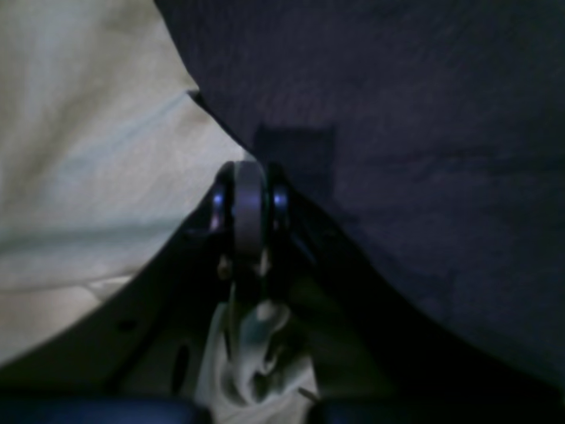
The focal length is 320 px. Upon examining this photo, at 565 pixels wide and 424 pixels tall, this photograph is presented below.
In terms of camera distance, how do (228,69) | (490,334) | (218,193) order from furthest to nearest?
(490,334), (228,69), (218,193)

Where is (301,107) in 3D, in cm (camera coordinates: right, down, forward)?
(0.8, -4.8, 14.9)

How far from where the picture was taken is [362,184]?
0.533 ft

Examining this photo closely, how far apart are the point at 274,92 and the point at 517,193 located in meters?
0.131

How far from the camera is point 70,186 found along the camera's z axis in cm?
15.0

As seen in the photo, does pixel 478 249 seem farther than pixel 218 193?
Yes

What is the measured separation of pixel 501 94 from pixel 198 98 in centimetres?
13.9

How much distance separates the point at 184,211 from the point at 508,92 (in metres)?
0.162

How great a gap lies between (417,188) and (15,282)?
21.7 centimetres

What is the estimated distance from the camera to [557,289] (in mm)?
189

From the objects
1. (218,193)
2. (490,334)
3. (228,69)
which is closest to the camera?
(218,193)

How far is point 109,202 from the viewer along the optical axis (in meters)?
0.155

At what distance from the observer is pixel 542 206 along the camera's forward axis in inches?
6.83

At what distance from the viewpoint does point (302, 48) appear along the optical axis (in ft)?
0.465

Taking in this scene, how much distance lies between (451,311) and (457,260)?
3.2 cm

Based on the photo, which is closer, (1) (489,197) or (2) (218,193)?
(2) (218,193)

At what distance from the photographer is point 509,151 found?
163 millimetres

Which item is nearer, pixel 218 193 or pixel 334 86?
pixel 218 193

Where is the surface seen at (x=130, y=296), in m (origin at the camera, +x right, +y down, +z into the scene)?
(-0.030, 0.017, 0.062)

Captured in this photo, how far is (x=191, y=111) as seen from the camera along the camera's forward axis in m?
0.146

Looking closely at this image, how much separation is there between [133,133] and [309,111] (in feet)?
0.272

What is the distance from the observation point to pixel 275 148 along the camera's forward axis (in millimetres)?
154

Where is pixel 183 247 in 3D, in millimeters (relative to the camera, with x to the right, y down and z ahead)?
(-24, 8, 77)
